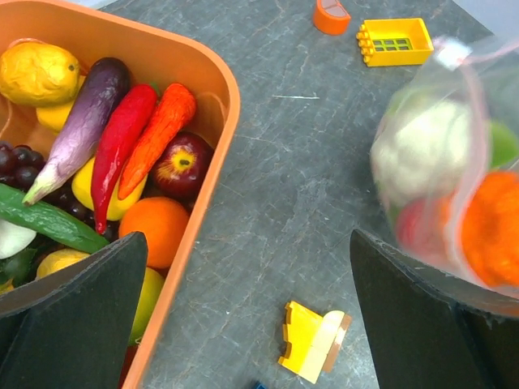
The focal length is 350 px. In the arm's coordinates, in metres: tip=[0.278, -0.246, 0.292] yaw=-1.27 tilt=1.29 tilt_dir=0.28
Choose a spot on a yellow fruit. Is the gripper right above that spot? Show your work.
Yellow fruit: pixel (37, 68)
Spot straight below the gripper: (234, 306)
Gap right in the image ≈ -0.190 m
Gap up in the image ≈ 0.199 m
Image right, in the arm's axes = (cos(yaw), sin(yaw)) = (cos(-1.27), sin(-1.27)) = (0.296, -0.955)
Image up, in the arm's axes = (-sin(yaw), cos(yaw)) = (0.955, 0.296)
Move = gap right · image right + gap up · image up = -0.190 · (0.296, -0.955) + 0.199 · (0.955, 0.296) = (0.134, 0.240) m
New position = tip + move = (0.278, -0.246) + (0.134, 0.240) = (0.412, -0.006) m
Length of the move = √(0.134² + 0.240²) = 0.275 m
Lined up (within 0.02 m)? 0.275 ≥ 0.02, so no
